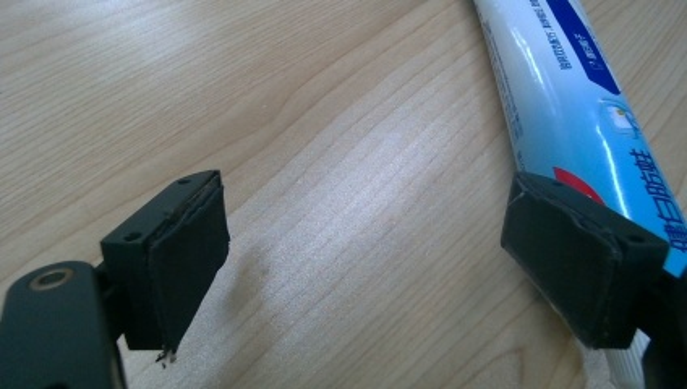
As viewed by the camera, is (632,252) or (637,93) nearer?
(632,252)

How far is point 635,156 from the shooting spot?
10.5cm

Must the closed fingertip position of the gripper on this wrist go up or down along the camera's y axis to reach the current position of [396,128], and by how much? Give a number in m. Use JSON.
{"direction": "up", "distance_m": 0.034}

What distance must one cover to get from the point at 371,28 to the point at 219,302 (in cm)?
14.3

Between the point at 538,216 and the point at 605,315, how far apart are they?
0.079 ft

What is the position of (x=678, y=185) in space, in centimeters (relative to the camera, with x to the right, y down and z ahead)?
(13.6, -0.3, 14.1)

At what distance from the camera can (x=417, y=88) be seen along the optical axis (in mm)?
159

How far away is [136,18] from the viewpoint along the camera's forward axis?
0.553ft

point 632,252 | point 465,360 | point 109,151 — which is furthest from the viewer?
point 109,151

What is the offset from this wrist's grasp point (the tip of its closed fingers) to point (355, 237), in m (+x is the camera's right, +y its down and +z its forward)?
(-0.006, 0.009, 0.015)

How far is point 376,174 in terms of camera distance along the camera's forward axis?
0.139 meters

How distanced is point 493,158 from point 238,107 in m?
0.109

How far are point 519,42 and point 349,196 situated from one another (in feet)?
0.305

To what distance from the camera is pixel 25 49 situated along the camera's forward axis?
15.7 cm

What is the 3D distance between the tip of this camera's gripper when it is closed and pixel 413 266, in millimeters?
27

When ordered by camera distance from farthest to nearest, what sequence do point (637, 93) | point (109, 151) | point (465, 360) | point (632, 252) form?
point (637, 93), point (109, 151), point (465, 360), point (632, 252)

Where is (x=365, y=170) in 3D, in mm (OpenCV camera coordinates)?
(9, -9, 140)

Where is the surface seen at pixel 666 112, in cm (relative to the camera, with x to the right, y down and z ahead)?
(14.6, -3.6, 15.7)

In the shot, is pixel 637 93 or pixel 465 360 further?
pixel 637 93

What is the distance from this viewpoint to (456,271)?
0.408 ft

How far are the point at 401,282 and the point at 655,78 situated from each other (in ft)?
0.527

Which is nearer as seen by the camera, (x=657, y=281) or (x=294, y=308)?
(x=657, y=281)

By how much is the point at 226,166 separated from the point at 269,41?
6.9cm

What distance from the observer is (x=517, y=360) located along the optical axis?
112mm

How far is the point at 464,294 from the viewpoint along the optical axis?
0.121 metres

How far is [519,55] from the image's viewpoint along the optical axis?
0.456 feet

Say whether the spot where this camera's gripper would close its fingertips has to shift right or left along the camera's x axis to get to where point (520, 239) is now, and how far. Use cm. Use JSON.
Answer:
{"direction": "right", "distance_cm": 3.5}
